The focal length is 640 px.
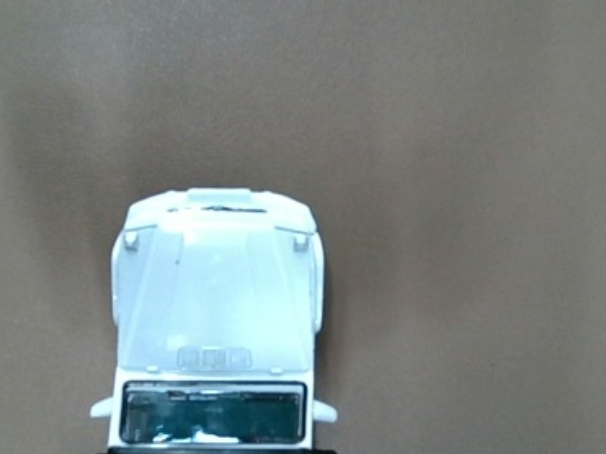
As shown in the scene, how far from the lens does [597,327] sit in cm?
18.4

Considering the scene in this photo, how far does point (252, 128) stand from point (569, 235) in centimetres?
9.2

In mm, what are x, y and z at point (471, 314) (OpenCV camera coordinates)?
(47, 25, 180)

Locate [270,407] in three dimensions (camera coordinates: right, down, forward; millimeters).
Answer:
(-7, 39, 136)

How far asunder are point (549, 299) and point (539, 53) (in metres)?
0.067

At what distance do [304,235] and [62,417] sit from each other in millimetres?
91

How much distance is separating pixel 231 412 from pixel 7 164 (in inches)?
3.52

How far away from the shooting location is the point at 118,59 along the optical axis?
0.161 metres

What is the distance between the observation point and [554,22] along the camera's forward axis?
0.169 metres

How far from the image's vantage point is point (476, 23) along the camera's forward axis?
0.550 feet

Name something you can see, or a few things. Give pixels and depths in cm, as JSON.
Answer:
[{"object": "white jeep toy", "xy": [219, 322], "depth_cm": 14.1}]

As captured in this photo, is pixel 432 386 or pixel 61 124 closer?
pixel 61 124

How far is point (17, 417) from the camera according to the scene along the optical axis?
174 millimetres

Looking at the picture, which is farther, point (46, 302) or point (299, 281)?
point (46, 302)

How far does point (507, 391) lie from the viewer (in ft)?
0.607

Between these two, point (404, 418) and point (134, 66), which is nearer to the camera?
point (134, 66)

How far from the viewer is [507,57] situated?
6.68 inches

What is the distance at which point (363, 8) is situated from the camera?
165 mm
